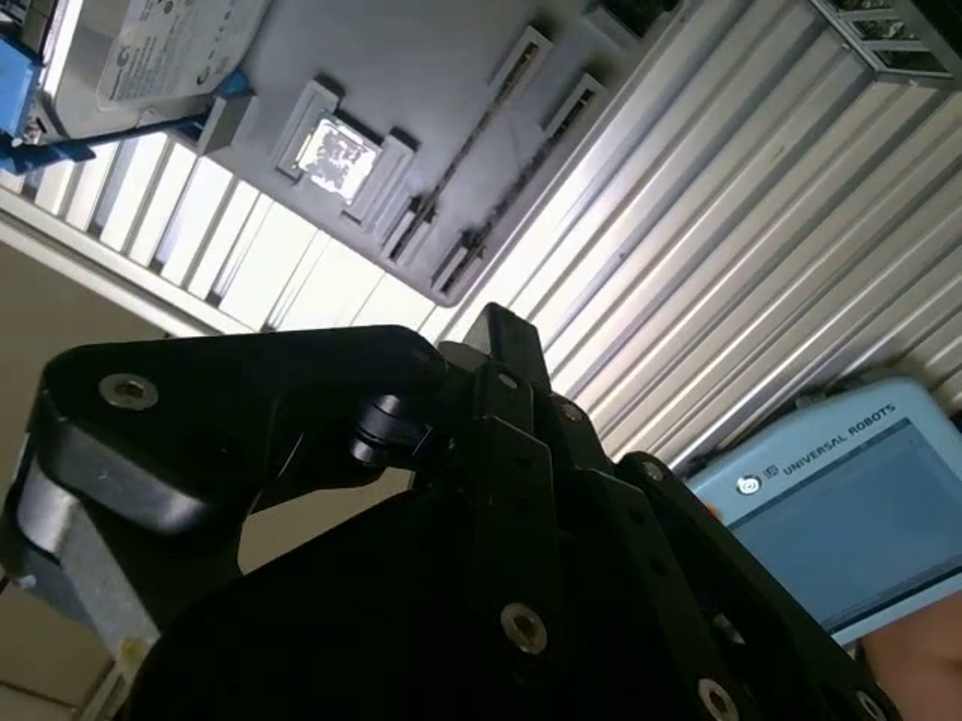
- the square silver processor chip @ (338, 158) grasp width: 37 millimeters
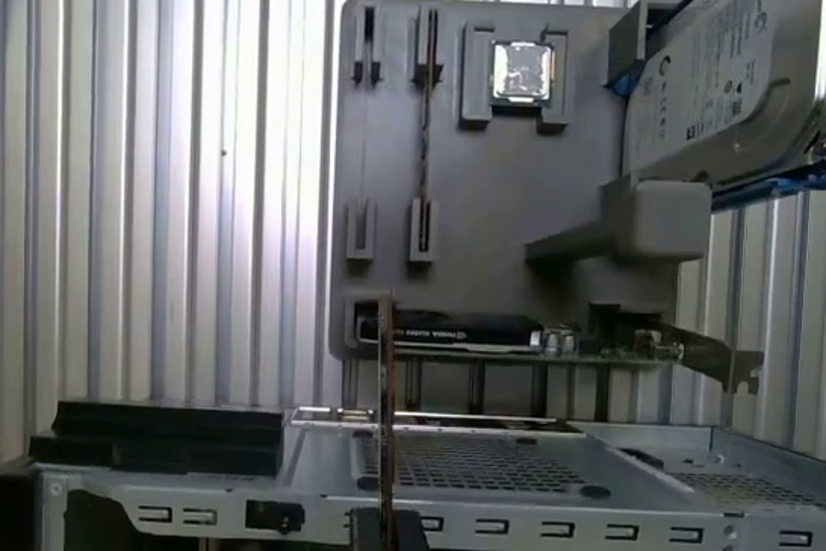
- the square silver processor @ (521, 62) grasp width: 33 millimeters
